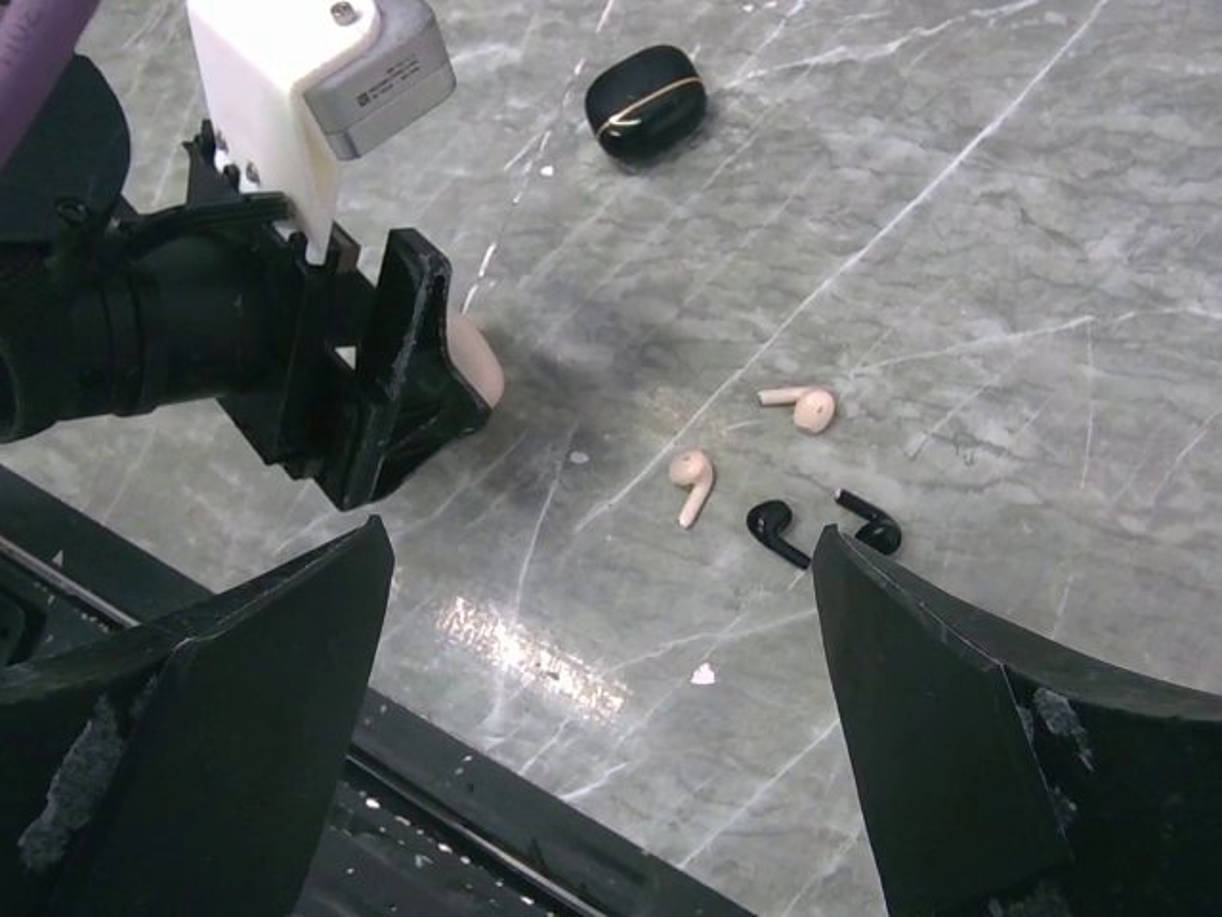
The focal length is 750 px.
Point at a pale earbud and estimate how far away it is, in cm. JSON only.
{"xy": [690, 467], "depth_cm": 30.9}
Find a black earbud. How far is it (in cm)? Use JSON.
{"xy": [770, 516], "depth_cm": 29.8}
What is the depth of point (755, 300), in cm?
32.6
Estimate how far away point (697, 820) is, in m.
0.296
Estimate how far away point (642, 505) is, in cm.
32.3
